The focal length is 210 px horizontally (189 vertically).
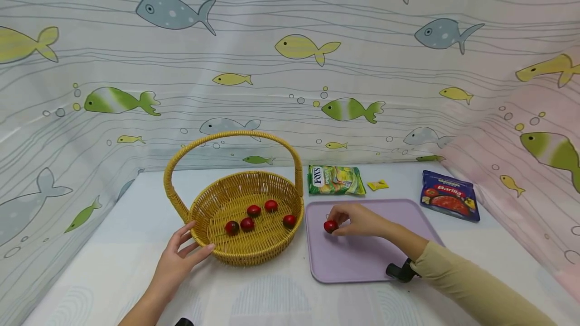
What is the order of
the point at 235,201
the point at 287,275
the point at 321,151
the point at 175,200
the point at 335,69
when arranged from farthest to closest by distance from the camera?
the point at 321,151 → the point at 235,201 → the point at 335,69 → the point at 287,275 → the point at 175,200

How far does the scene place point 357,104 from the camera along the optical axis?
0.576m

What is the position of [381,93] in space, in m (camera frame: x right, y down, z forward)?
(0.231, -0.204, 0.561)

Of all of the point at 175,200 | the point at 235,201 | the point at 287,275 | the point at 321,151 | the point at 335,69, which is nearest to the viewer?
the point at 175,200

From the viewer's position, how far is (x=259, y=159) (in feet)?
2.222

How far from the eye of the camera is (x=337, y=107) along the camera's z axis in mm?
576

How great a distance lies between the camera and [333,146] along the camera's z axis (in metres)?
0.647

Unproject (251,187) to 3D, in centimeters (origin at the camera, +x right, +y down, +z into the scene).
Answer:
(-11.7, 7.6, 59.2)

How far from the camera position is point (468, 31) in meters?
0.493

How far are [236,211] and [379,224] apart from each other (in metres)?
0.342

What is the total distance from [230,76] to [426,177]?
642 mm

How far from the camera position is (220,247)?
0.469 metres

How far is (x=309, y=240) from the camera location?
0.488 meters

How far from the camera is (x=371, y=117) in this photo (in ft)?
1.971

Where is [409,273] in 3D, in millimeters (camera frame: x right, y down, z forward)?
(206, 219, 378)

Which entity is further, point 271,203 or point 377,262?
point 271,203

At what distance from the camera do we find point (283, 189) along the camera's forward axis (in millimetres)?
561

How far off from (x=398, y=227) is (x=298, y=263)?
218 mm

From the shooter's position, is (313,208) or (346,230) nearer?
(346,230)

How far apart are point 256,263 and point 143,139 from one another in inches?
18.79

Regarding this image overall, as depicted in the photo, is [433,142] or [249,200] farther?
[433,142]

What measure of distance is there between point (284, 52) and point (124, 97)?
0.404m

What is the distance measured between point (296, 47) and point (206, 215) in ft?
1.606
